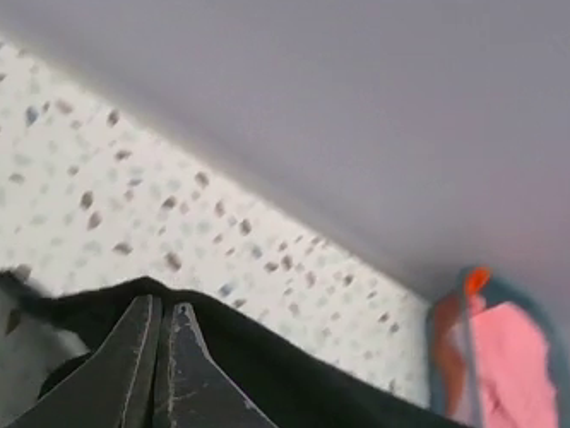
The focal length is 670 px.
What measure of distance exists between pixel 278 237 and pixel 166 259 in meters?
0.18

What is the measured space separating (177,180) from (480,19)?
35.7 centimetres

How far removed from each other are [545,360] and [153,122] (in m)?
0.63

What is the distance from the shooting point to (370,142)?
2.663ft

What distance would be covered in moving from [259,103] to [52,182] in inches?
10.14

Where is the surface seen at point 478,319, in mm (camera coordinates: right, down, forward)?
(263, 144, 959)

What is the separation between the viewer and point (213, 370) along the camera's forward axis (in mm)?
100

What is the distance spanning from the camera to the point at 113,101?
738 mm

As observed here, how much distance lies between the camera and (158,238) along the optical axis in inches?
27.54

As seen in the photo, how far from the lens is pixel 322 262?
0.88 m

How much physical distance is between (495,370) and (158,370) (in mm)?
891

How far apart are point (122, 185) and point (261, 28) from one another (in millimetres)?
219

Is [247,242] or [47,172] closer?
[47,172]

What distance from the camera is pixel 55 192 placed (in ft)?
2.07

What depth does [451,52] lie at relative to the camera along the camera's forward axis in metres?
0.71

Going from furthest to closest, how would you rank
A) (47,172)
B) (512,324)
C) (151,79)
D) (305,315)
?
(512,324)
(305,315)
(151,79)
(47,172)

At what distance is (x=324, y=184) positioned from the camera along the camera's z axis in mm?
870

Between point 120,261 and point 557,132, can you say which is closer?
point 120,261

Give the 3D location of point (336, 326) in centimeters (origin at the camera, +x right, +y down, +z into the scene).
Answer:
(6.1, 13.8, 84.3)

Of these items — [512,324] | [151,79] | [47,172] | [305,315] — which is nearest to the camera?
[47,172]

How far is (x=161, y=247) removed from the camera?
27.46 inches

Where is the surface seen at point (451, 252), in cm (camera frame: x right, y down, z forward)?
(22.9, 5.3, 96.9)

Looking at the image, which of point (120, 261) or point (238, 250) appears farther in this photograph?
point (238, 250)
